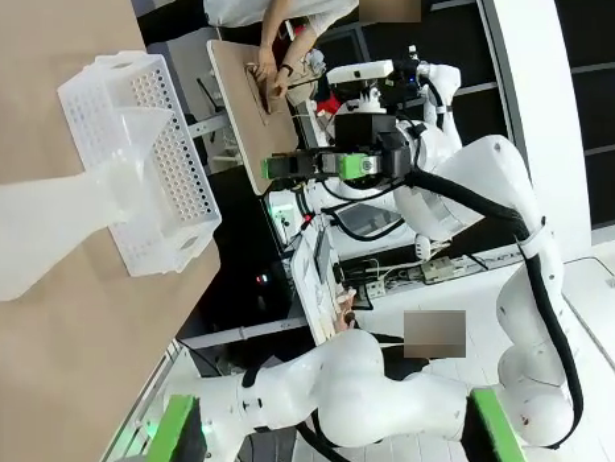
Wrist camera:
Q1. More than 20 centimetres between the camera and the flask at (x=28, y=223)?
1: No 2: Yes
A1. 2

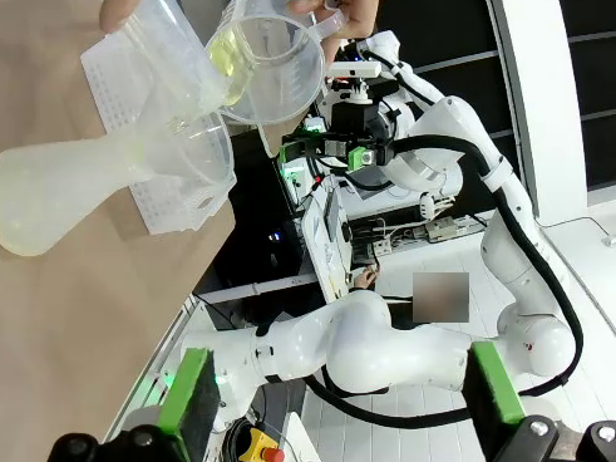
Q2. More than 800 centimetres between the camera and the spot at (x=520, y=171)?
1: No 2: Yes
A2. 1

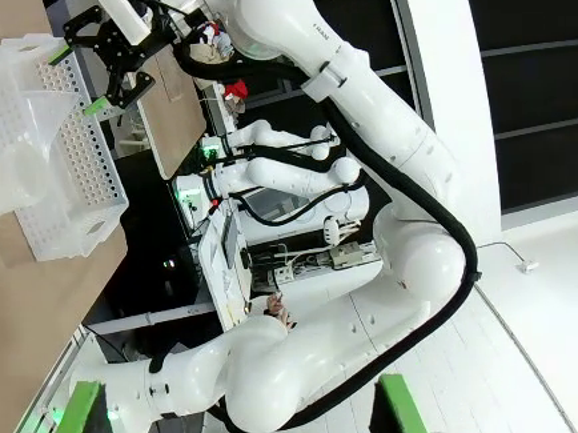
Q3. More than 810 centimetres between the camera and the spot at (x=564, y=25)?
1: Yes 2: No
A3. 2

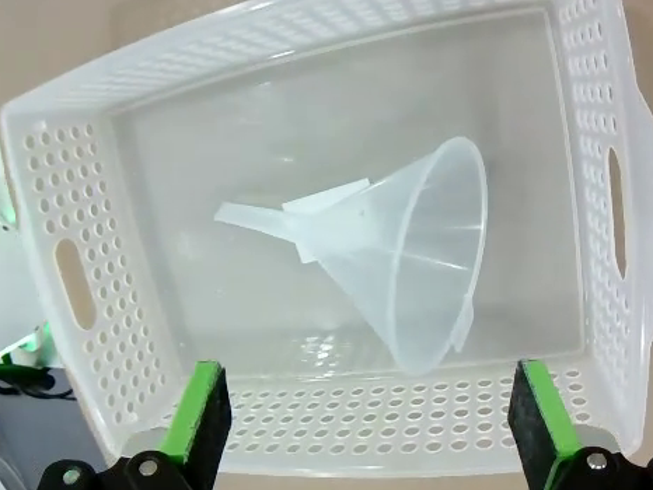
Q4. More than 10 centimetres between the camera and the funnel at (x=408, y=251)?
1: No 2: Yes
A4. 2

